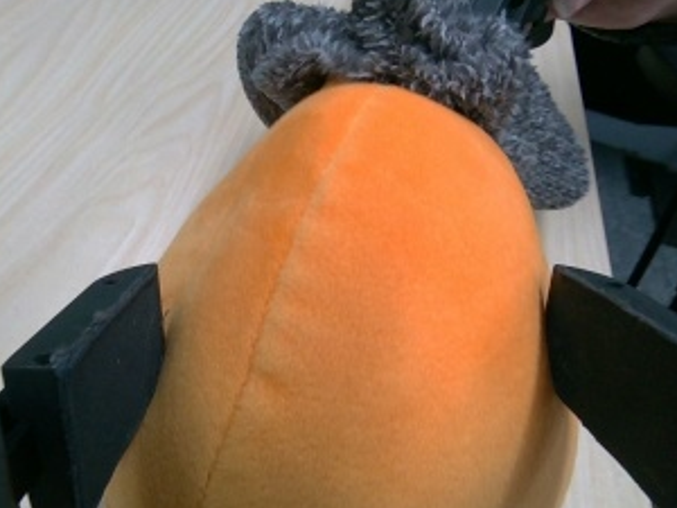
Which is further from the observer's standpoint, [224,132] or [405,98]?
[224,132]

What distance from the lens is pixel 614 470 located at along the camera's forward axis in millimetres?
184

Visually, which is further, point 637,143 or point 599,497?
point 637,143

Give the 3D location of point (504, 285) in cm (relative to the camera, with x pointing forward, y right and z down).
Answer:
(9.3, 3.1, 0.6)

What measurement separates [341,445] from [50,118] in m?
0.278

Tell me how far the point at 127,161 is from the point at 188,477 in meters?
0.218

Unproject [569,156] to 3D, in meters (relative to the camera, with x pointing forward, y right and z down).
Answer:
(0.198, 0.091, -0.038)

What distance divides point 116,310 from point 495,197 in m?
0.075

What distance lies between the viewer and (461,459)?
7.9 cm

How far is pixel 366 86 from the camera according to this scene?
0.377 feet

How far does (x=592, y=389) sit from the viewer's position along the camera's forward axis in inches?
3.33

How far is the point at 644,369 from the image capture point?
0.074 meters

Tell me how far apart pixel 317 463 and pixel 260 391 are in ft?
0.045

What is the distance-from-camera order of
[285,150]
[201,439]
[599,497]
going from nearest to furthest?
[201,439] < [285,150] < [599,497]

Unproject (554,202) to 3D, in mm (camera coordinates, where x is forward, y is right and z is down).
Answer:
(207, 88, -21)

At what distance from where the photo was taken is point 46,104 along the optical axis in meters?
0.278

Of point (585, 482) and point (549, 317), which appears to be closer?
point (549, 317)

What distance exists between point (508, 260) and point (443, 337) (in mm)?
25

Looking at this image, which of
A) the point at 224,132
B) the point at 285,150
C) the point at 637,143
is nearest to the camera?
the point at 285,150

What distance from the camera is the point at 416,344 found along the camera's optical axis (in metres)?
0.080

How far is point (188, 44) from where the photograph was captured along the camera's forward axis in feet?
1.111

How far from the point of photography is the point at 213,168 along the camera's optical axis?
26.1 centimetres

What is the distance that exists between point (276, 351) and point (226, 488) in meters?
0.022
